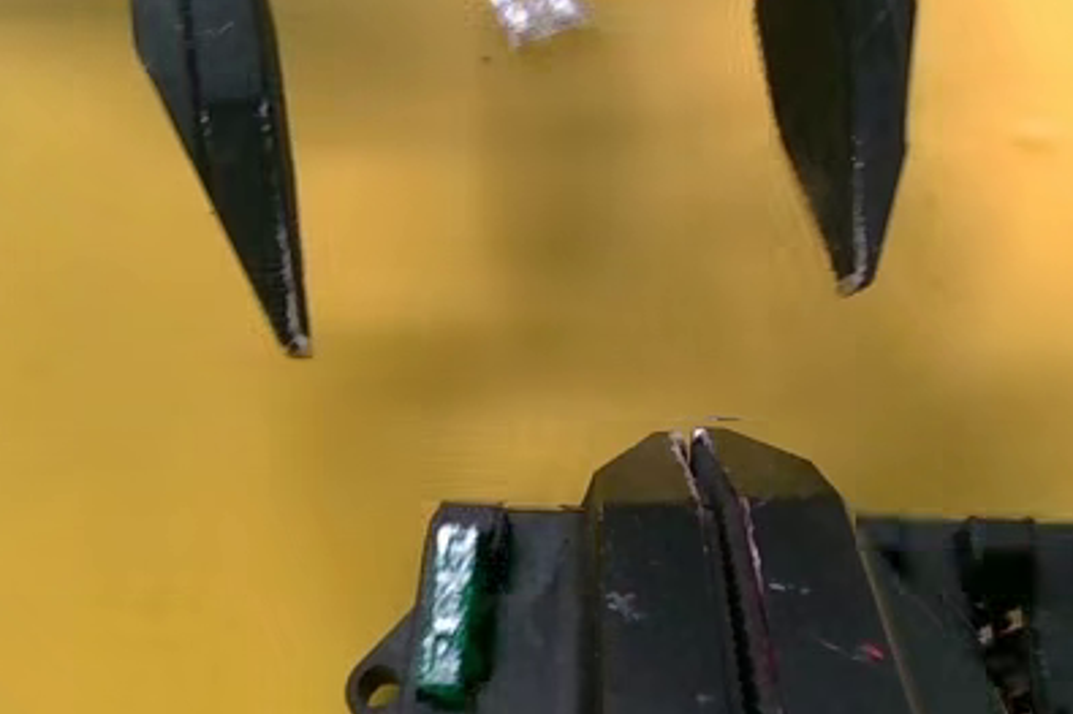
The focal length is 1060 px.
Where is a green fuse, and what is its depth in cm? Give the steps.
Position in the image: (452, 647)
Opposite edges: (446, 707), (462, 526)
Apparent size = √((462 − 446)² + (707 − 526)²) = 182 px
Actual size ≈ 2.1 cm
Distance = focal length × actual size ÷ apparent size = 1060 × 2.1 ÷ 182 = 12.2 cm
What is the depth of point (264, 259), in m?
0.128
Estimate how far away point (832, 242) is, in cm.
14.8
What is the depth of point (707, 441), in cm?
9.5
